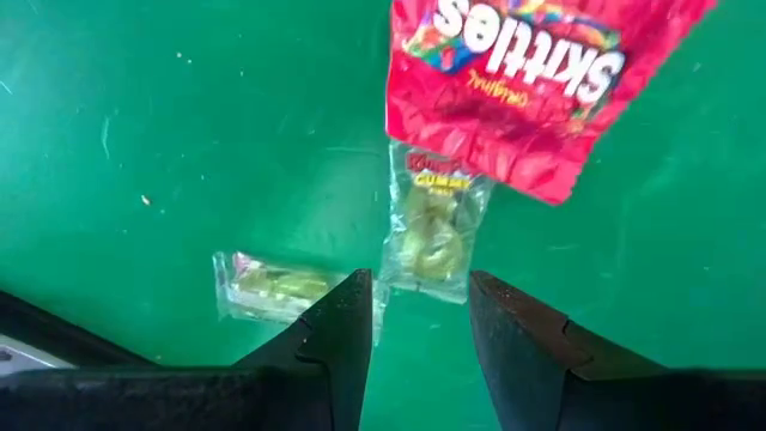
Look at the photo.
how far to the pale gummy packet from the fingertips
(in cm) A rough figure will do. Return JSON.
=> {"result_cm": 4}
